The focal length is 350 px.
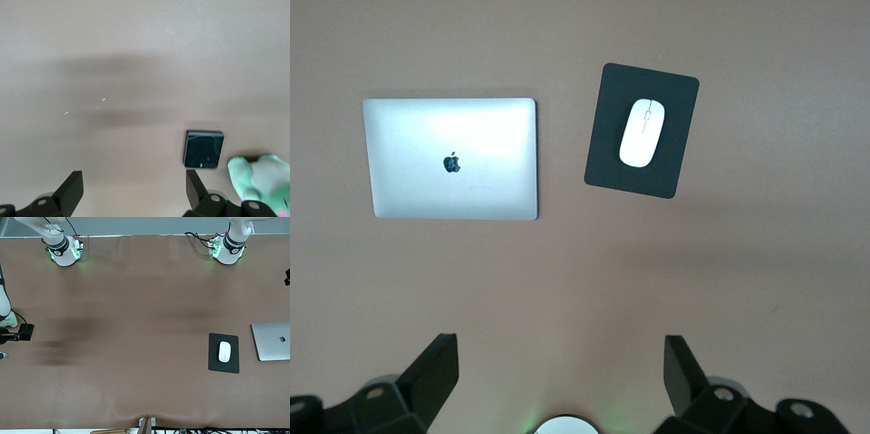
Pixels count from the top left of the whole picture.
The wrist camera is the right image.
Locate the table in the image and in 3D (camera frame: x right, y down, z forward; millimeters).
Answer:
(562,363), at (-41, 284, 699)

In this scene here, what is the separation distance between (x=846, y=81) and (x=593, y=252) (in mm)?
515

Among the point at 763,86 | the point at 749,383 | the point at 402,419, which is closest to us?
the point at 402,419

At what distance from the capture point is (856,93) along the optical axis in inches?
23.04

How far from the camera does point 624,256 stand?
2.139 feet

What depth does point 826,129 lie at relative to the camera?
598 mm

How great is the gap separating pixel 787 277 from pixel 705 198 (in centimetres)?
21.8

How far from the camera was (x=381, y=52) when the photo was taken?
596mm

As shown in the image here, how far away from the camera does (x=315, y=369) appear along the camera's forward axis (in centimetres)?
72.0

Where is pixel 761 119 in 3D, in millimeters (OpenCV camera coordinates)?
(305, -174, 598)

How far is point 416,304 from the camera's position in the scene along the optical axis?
0.68 metres

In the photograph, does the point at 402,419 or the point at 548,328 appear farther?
the point at 548,328

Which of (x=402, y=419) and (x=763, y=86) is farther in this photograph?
(x=763, y=86)

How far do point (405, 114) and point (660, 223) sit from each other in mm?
491

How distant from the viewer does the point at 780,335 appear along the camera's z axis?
67.2cm

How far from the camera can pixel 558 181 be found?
2.066 ft

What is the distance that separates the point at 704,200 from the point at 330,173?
26.84 inches

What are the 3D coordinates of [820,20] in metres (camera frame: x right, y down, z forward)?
(0.385, -0.326, 0.565)
